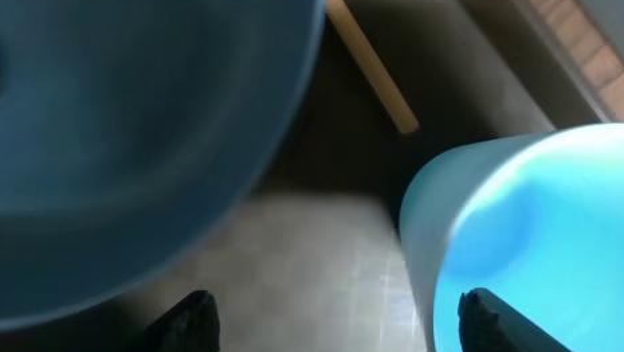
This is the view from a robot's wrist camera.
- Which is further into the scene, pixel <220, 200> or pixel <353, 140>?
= pixel <353, 140>
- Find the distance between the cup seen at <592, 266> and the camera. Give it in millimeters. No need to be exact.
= 131
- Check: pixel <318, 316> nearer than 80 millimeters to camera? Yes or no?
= No
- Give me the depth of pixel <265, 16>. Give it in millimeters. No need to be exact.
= 143
